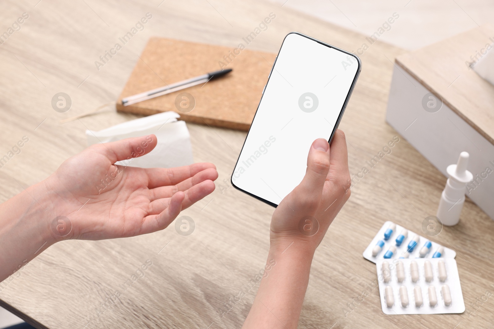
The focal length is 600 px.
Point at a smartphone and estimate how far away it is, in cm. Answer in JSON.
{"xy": [295, 115], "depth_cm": 59.9}
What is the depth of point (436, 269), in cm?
59.0
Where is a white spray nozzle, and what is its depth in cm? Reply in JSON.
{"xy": [460, 169], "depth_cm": 58.5}
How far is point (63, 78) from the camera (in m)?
0.788
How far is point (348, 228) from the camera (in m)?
0.628
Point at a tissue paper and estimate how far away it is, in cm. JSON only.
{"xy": [165, 134], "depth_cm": 65.3}
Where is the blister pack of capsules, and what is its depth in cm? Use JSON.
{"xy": [403, 245], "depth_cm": 61.1}
